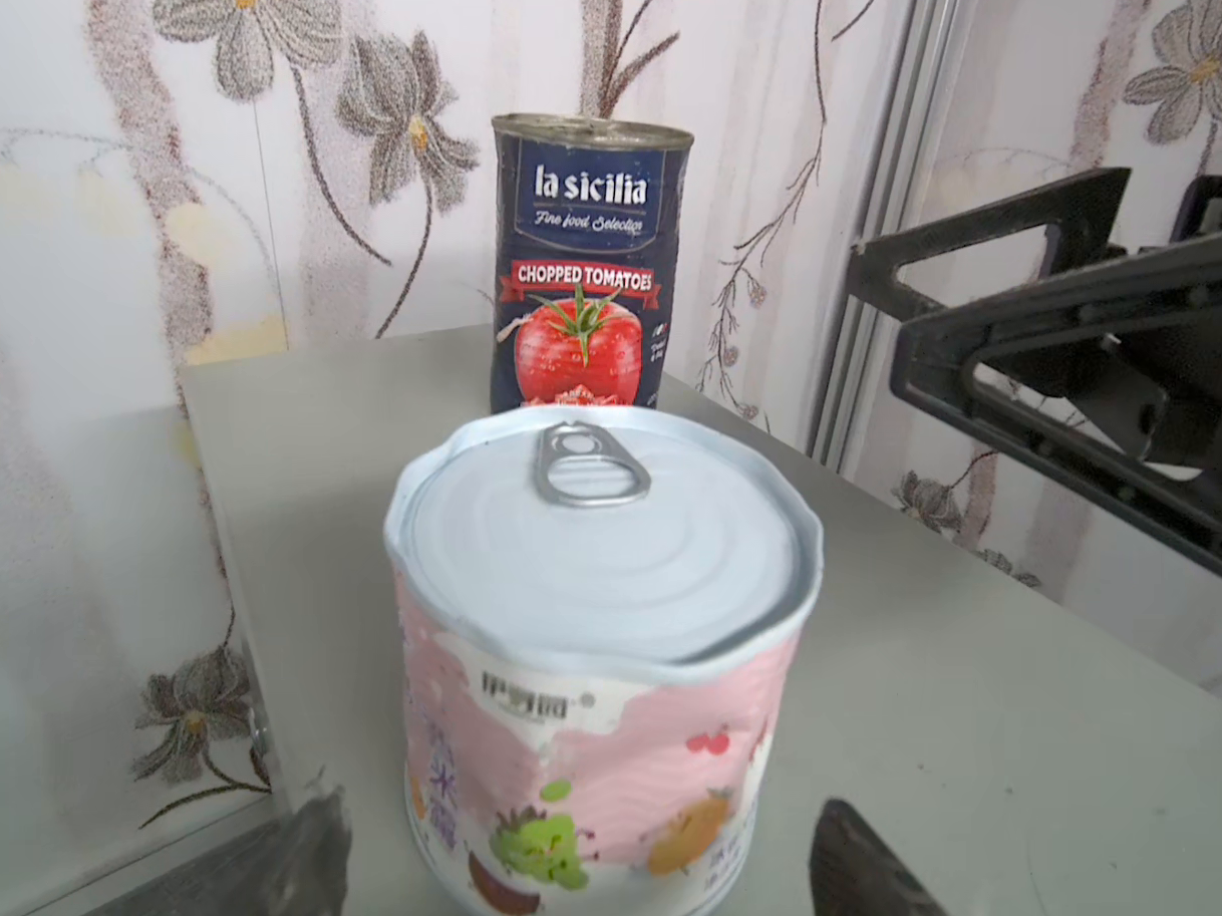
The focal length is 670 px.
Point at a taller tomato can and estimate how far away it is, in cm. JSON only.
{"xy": [585, 177], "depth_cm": 22.3}
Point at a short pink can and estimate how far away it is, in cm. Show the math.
Location: (604, 549)
Endpoints: (406, 681), (783, 681)
Apparent span = 783 - 406 = 377 px
True span ≈ 5.5 cm
Distance = focal length · true span / apparent span = 670 · 5.5 / 377 = 9.8 cm
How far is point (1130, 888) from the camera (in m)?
0.129
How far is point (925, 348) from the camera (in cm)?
13.9
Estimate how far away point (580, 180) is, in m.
0.224
